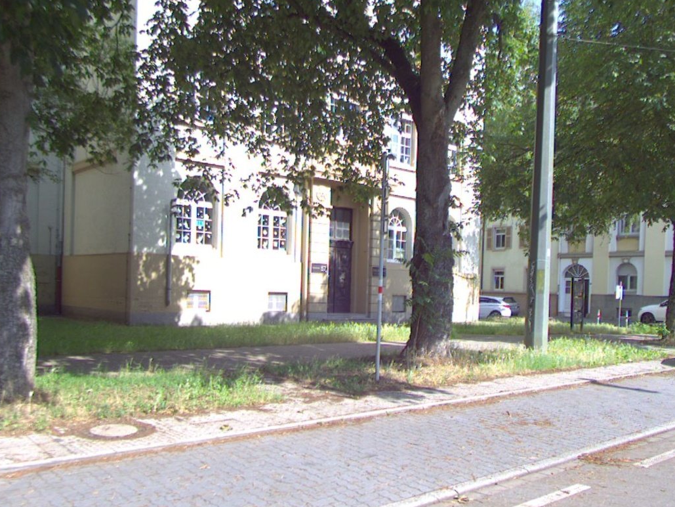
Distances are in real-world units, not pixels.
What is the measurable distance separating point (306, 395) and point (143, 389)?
2006 millimetres

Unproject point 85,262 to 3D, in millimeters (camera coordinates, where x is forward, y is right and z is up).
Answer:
(22964, -8977, -307)

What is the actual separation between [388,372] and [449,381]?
3.06 ft

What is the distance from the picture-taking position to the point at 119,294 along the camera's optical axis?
2065cm

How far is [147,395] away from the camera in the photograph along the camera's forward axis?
7.42 metres

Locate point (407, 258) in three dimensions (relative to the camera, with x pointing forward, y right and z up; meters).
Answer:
(11.21, 1.19, -0.09)

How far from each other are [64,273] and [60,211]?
2.35 m

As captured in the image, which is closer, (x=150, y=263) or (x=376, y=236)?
(x=150, y=263)

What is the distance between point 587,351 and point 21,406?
1105cm

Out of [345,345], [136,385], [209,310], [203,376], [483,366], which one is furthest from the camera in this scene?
[209,310]

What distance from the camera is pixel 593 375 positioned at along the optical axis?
11.4m

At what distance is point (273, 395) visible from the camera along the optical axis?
316 inches

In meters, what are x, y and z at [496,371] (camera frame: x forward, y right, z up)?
(10.87, 2.65, -1.91)

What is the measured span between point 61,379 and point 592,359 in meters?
10.1

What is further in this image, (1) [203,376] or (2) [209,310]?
(2) [209,310]

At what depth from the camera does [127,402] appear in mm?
6951

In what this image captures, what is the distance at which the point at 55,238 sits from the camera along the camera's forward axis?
24904mm

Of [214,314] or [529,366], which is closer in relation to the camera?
[529,366]

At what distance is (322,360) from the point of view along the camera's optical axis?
11.1 metres

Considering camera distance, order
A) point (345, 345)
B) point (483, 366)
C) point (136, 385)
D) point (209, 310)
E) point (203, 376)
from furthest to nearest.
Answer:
point (209, 310), point (345, 345), point (483, 366), point (203, 376), point (136, 385)

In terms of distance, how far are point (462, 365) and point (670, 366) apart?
4.89m

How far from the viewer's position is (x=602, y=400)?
9135mm

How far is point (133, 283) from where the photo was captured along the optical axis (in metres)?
20.2
